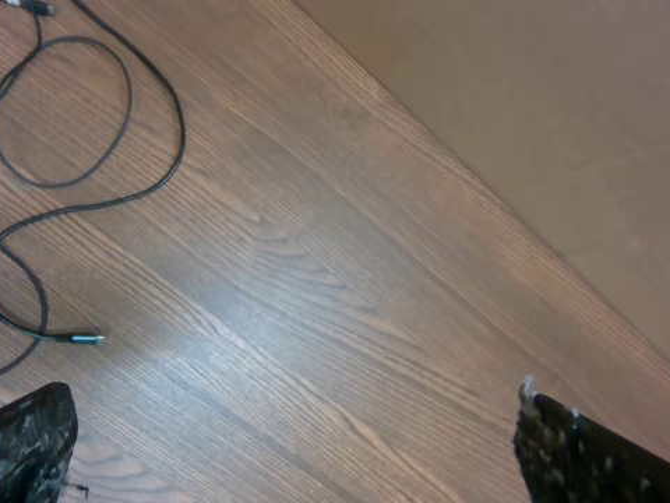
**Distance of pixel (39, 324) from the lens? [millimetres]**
416 millimetres.

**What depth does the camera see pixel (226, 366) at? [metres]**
0.484 metres.

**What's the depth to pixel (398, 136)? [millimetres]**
622 millimetres.

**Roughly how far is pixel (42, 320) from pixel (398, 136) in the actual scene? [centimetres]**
47.6 centimetres.

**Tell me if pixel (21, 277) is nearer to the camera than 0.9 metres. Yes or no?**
Yes.

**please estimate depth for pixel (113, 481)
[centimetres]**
42.5 centimetres.

